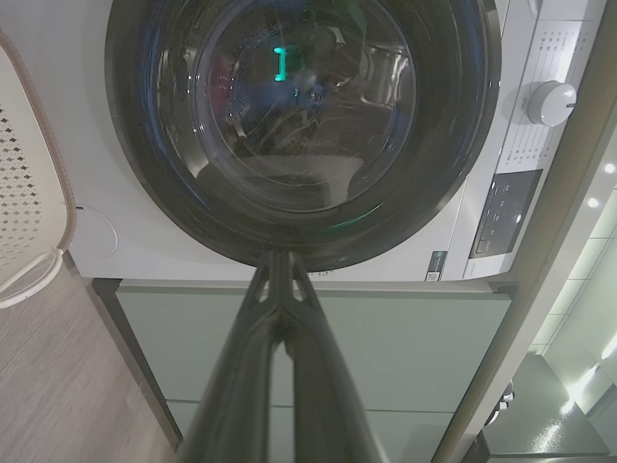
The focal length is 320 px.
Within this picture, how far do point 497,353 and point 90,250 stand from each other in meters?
0.84

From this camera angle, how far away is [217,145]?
18.28 inches

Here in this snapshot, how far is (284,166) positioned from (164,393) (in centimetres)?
74.1

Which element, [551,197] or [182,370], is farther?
[182,370]

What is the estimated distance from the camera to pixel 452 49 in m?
0.36

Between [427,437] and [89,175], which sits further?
[427,437]

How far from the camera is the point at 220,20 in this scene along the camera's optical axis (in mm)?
373

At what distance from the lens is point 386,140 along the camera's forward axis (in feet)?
1.47

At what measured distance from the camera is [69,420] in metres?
0.61

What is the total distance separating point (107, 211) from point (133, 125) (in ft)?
0.63

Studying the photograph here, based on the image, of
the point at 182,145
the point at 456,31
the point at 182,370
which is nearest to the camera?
the point at 456,31

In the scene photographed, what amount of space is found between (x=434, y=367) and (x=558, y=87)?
57.2 centimetres

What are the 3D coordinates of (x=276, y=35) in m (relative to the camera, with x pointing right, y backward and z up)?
(-0.042, -0.391, 0.252)

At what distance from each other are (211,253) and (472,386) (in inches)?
26.28

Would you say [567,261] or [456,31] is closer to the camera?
[456,31]

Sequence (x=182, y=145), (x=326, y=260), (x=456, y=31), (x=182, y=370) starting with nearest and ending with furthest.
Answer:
(x=456, y=31) → (x=182, y=145) → (x=326, y=260) → (x=182, y=370)

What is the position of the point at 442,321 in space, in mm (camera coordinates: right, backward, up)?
(261, -635, -176)

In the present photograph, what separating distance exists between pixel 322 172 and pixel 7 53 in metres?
0.42

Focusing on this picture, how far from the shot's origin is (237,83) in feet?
1.39

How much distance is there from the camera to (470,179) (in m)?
0.48

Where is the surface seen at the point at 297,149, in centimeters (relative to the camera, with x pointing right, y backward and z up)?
(-1.6, -46.7, 12.2)

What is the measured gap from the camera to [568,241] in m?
0.52

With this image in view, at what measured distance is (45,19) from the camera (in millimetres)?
361
